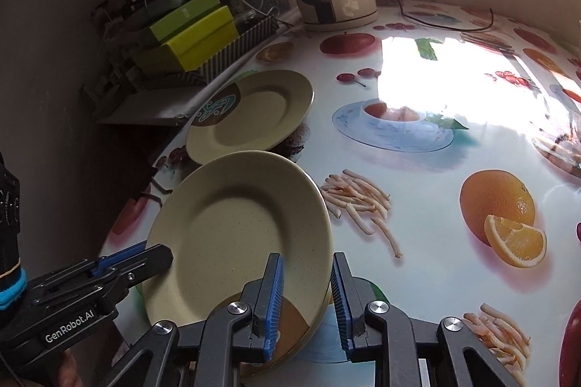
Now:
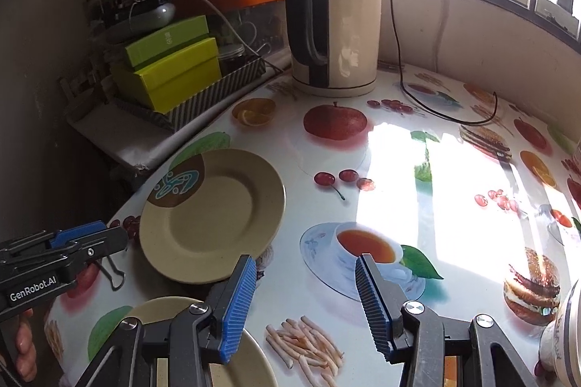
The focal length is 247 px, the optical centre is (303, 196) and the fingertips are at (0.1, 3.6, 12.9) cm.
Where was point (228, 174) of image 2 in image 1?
[262, 89]
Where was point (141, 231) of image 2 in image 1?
[188, 149]
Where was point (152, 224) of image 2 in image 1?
[197, 141]
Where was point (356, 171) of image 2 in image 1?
[372, 68]
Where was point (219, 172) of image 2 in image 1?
[254, 91]
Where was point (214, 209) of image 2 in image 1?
[253, 114]
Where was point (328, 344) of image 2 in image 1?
[373, 189]
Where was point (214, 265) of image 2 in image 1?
[257, 145]
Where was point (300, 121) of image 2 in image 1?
[317, 49]
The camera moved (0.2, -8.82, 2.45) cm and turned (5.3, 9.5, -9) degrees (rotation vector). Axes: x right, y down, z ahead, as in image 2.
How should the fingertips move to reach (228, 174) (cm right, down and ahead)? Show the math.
Match in image 1: (262, 89)
Lens distortion: too large to triangulate
Depth: about 24.6 cm
Right of the camera: about -7.7 cm
Down from the camera: about -2.4 cm
From the fingertips = (right, down, depth) - fingertips = (-7.7, -2.4, 24.6) - (0.1, 3.6, 12.9) = (-7.8, -6.0, 11.7) cm
Would the fingertips close on that exact spot? no
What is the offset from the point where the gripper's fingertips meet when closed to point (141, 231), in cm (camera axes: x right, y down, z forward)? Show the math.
Match in image 1: (188, 149)
Lens distortion: too large to triangulate
Depth: about 19.8 cm
Right of the camera: about -15.6 cm
Down from the camera: about 3.3 cm
From the fingertips = (right, down, depth) - fingertips = (-15.6, 3.3, 19.8) - (0.1, 3.6, 12.9) = (-15.7, -0.3, 6.9) cm
Would the fingertips close on that exact spot? no
